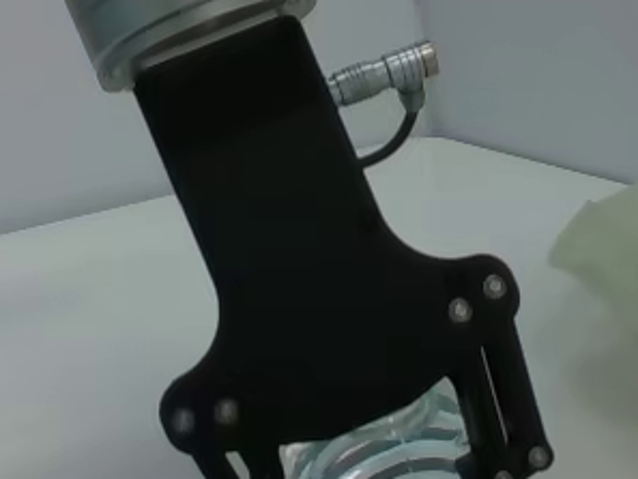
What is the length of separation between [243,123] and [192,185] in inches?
0.68

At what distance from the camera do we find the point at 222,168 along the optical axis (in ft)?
0.913

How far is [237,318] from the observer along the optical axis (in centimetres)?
28.2

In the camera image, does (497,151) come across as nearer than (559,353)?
No

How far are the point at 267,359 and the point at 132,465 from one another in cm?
21.5

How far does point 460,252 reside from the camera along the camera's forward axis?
0.678 m

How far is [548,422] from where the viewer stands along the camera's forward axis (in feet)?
1.545

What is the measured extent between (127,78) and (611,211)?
0.297 meters

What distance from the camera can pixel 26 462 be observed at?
49.5 cm

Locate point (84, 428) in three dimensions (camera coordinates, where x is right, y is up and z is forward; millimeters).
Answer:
(-93, -75, 520)

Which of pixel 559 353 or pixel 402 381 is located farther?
pixel 559 353

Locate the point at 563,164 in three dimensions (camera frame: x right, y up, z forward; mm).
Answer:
(153, 47, 810)

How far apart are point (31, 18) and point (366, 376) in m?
0.592

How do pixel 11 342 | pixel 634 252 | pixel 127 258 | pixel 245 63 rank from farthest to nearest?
pixel 127 258, pixel 11 342, pixel 634 252, pixel 245 63

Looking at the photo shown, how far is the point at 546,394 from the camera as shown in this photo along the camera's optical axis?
0.494 m

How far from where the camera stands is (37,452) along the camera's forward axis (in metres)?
0.503

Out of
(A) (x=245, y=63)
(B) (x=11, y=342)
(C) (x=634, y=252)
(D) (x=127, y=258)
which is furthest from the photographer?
(D) (x=127, y=258)

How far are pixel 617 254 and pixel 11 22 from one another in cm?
45.6

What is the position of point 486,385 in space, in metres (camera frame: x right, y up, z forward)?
(0.039, -0.034, 0.299)

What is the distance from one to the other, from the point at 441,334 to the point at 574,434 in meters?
0.192

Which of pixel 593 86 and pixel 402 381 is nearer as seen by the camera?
pixel 402 381

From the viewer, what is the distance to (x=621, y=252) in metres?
0.513

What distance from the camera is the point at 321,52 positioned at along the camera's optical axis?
903mm
